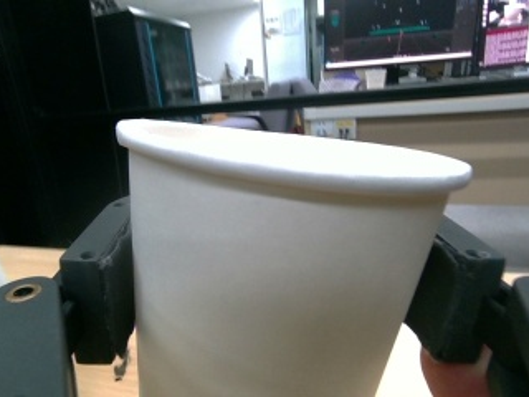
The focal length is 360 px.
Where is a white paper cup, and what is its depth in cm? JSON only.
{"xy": [285, 220], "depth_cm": 5.5}
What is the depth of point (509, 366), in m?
0.065
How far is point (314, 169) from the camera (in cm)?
5.1
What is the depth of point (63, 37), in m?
1.223
